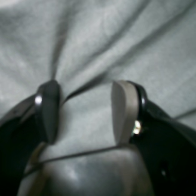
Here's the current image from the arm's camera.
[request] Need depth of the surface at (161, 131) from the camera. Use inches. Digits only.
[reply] 2.9
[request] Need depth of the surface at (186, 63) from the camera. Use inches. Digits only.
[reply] 4.5
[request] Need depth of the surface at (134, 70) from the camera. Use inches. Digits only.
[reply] 4.5
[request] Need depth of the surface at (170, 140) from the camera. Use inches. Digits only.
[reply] 2.7
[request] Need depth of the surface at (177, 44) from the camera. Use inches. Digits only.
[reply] 4.5
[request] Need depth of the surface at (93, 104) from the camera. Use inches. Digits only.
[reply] 4.4
